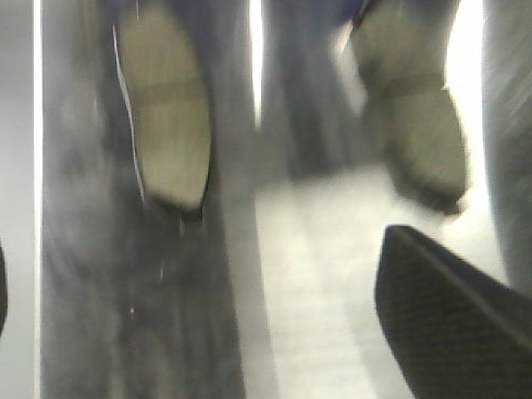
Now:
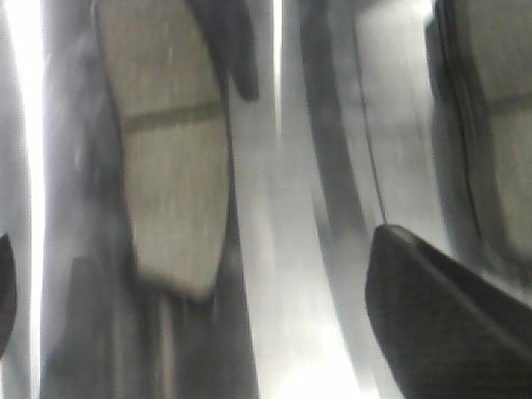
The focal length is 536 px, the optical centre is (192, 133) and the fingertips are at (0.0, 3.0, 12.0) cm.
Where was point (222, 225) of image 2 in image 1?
[206, 161]
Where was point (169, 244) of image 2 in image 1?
[168, 172]
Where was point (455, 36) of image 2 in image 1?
[363, 50]
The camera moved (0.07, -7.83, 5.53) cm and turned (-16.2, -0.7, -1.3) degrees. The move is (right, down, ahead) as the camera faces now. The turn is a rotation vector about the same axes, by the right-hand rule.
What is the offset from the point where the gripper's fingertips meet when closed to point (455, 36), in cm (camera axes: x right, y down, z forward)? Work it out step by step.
In image 1: (363, 50)
Lens distortion: small
With the camera's turn undone = (363, 50) rotated by (16.2, 0.7, 1.3) degrees = (390, -113)
Disparity in y = -113 - 36 = -149 px
Pixels from centre = -113 - 133 = -246 px
Depth = (focal length × move down - pixels from centre × move ahead) / disparity = (536 × (-7.83) - (-246) × 5.53) / (-149) = (-4196.88 - (-1360.38)) / (-149) = -2836.5 / (-149) = 19.0 cm
Right of the camera = (x - centre x) × depth / focal length = (455 - 192) × 19.0 / 536 = 9.3 cm
Down from the camera = (y - centre y) × depth / focal length = (36 - 133) × 19.0 / 536 = -3.4 cm
Offset = (right, down, depth) - fingertips = (9.3, -3.4, 19.0) - (0.0, 3.0, 12.0) = (9.3, -6.4, 7.0) cm
Would closing now pinch that exact spot? no
